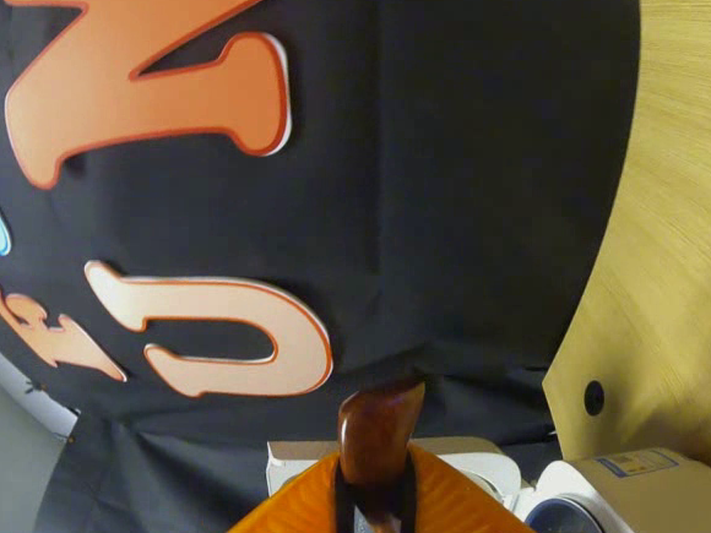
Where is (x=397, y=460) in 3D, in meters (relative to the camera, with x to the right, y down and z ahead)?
(0.012, 0.065, 0.102)

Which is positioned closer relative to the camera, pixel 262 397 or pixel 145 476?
pixel 262 397

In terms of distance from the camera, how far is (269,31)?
0.763 ft

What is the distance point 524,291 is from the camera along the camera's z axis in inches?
16.47

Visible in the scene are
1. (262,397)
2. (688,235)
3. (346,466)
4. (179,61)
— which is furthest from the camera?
(262,397)

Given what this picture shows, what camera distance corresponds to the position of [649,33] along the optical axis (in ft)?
0.805

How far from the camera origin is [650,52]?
10.10 inches

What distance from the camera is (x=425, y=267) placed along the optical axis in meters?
0.381

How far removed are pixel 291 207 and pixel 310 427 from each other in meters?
0.406

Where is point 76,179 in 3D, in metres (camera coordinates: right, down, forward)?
(-0.262, -0.094, 0.290)

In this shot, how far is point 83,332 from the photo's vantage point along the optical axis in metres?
0.442

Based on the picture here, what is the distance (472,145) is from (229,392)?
0.455m

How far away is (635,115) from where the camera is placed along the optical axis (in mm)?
318

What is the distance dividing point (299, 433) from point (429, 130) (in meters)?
0.525

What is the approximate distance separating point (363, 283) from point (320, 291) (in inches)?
1.70

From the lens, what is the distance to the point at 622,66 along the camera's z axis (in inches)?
10.44

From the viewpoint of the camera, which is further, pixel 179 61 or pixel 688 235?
pixel 688 235
